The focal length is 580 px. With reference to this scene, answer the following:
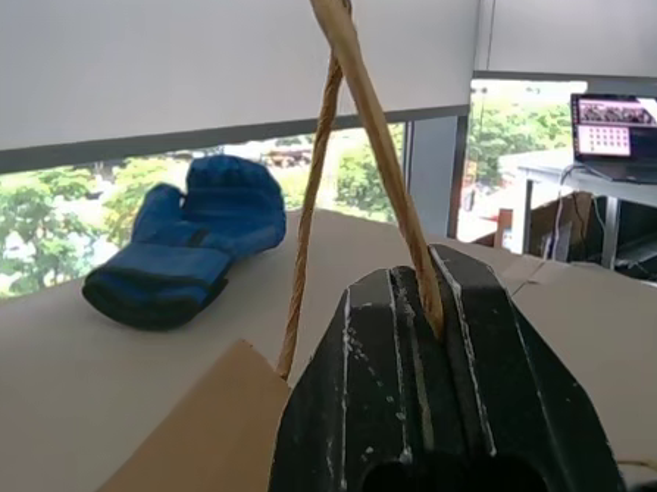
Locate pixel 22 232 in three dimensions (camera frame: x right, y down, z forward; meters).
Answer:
(-0.460, -0.020, 0.900)

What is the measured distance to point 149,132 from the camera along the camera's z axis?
0.879m

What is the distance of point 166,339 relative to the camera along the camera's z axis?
50.6cm

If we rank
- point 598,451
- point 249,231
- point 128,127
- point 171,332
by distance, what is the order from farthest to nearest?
point 128,127 → point 249,231 → point 171,332 → point 598,451

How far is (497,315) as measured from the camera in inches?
2.72

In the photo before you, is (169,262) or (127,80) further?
(127,80)

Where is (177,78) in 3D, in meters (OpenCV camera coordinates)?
(-0.227, -0.254, 0.891)

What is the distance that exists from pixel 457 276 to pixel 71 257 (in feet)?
3.204

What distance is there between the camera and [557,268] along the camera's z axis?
2.235ft

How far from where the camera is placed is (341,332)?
0.227 ft

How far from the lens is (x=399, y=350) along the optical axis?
6.6 cm

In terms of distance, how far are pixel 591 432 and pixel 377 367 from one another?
0.076 feet

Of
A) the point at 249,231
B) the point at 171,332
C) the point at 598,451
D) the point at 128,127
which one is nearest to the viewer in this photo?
the point at 598,451

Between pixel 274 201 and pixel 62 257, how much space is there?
1.423 feet

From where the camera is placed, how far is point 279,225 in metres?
0.704

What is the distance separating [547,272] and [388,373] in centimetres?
65.3

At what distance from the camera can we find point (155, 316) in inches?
20.50

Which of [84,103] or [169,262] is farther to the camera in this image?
[84,103]

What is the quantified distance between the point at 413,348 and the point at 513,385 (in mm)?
12

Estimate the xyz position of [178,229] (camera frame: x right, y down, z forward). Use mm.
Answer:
(-158, -17, 628)

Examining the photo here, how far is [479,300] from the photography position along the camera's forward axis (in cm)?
7.1

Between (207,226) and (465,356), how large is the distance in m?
0.615
